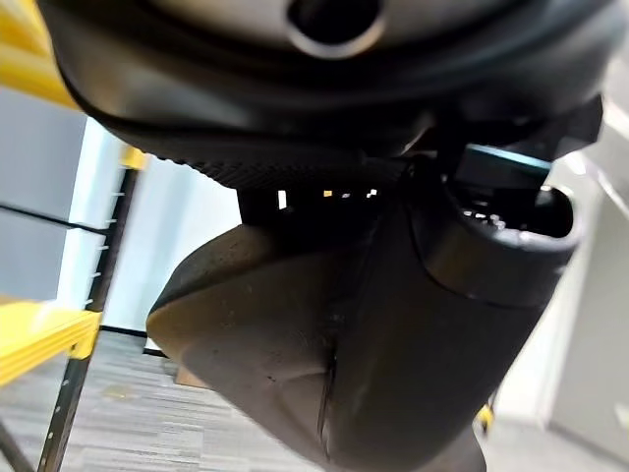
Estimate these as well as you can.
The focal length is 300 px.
Question: Which is at a greater distance from the camera, the spot at (348, 346) or the spot at (355, 91)? Answer in a sentence.
Answer: Out of the spot at (348, 346) and the spot at (355, 91), the one further from the camera is the spot at (348, 346).

Question: Which is at a greater distance from the camera, the spot at (381, 455) or the spot at (410, 204)? Answer in a sentence.
Answer: Out of the spot at (381, 455) and the spot at (410, 204), the one further from the camera is the spot at (381, 455).

Question: Which is at a greater distance from the camera, the spot at (541, 76) or the spot at (419, 335)? Answer in a sentence.
Answer: Out of the spot at (541, 76) and the spot at (419, 335), the one further from the camera is the spot at (419, 335).

Question: The spot at (253, 116) closer than 10cm to the lens?
Answer: yes

